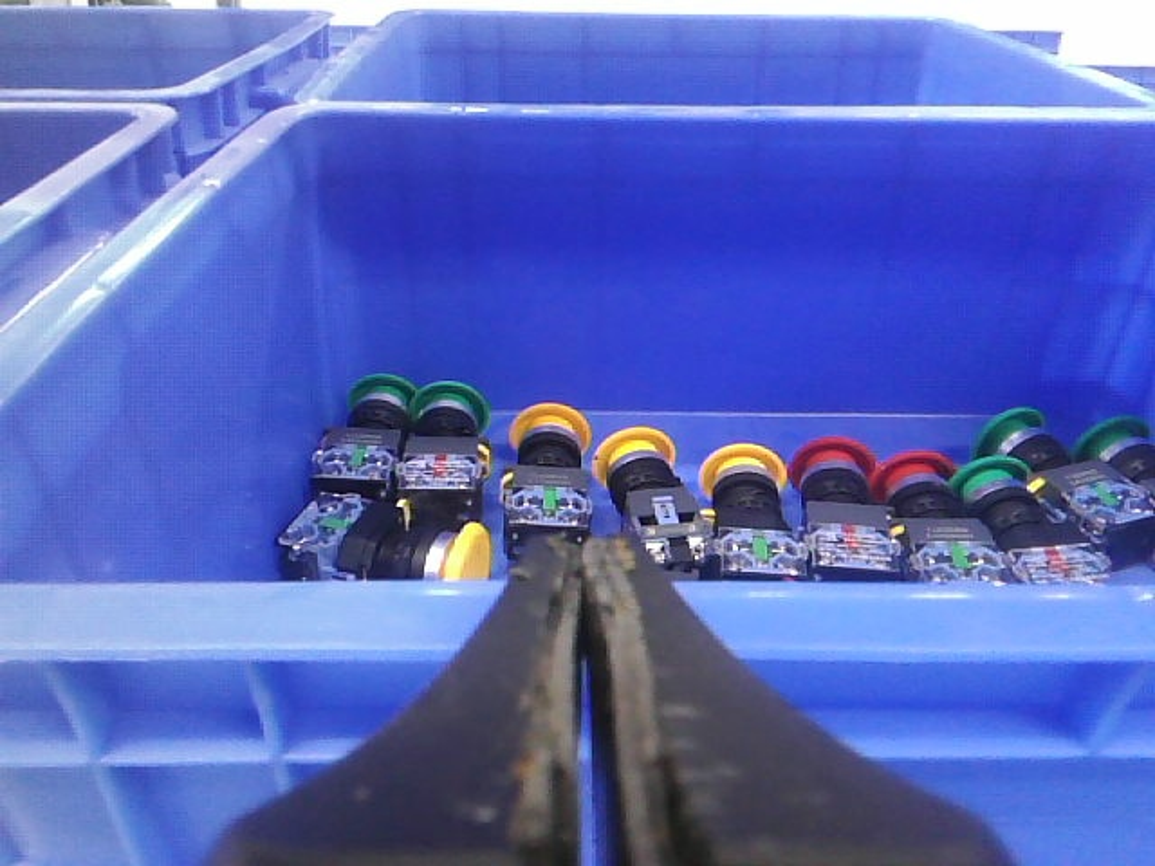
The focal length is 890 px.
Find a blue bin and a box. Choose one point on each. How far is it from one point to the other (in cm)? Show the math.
Blue bin: pixel (174, 67), depth ≈ 67.1 cm
Box: pixel (419, 55), depth ≈ 66.6 cm
Offset in the image plane ≈ 18.4 cm
Depth offset = 67.1 - 66.6 = 0.5 cm
Distance = √(offset in the image plane² + depth offset²) = √(18.4² + 0.5²) = 18.4 cm
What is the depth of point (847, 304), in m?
0.44
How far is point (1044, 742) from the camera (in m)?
0.16
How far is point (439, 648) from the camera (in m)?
0.13
